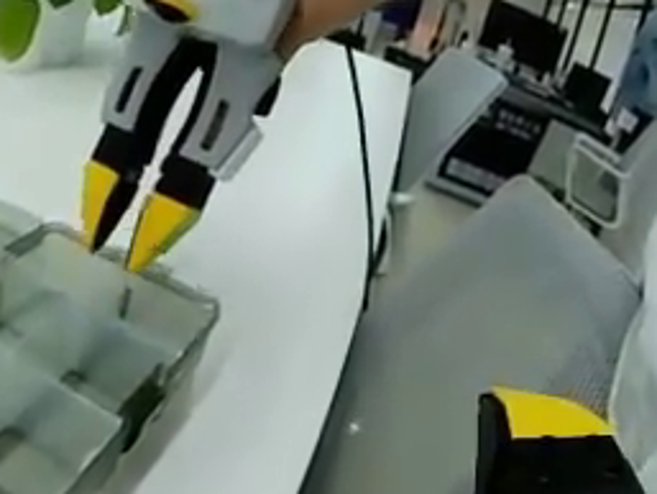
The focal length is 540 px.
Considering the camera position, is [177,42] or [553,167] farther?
[553,167]

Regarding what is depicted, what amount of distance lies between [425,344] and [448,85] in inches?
44.39

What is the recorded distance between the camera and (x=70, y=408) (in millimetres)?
197

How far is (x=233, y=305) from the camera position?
14.66 inches

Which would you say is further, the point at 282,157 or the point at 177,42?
the point at 282,157

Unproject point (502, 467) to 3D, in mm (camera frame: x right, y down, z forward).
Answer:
(36, 42, 94)

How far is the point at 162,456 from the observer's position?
0.806ft

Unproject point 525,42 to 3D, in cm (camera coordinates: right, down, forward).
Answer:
(132.8, -120.9, 312.4)

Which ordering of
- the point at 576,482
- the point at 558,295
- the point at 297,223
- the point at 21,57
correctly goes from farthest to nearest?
the point at 21,57, the point at 297,223, the point at 558,295, the point at 576,482

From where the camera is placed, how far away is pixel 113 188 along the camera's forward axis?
0.258 meters

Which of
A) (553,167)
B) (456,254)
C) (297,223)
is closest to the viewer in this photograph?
(456,254)

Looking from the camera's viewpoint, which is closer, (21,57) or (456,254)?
(456,254)

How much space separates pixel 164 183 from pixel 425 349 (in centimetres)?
18.7

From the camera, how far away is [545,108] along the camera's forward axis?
8.964 feet

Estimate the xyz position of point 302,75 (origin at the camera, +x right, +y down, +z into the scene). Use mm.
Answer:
(-47, -367, 1125)

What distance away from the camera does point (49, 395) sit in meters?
0.197

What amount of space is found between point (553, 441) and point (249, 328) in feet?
0.915

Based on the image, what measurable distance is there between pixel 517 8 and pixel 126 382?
3456mm

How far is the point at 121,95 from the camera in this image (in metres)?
0.256

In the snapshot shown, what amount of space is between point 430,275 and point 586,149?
7.395 feet

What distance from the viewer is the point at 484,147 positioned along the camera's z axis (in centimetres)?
295.7

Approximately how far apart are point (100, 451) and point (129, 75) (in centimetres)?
18.6

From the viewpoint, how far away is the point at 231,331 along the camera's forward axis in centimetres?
34.9
